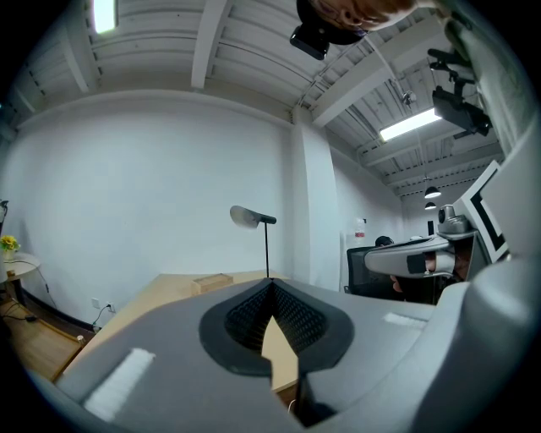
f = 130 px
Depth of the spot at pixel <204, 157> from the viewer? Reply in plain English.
Roughly 43.5 inches.
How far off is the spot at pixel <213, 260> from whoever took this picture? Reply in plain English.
Roughly 40.7 inches from the viewpoint.
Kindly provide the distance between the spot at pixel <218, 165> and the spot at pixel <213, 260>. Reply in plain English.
Close to 35.7 inches.
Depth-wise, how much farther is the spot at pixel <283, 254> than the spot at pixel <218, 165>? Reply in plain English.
Looks like 7.9 inches.
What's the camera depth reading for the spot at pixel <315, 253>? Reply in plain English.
About 48.4 inches.
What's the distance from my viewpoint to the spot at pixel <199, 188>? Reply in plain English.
41.6 inches or so.
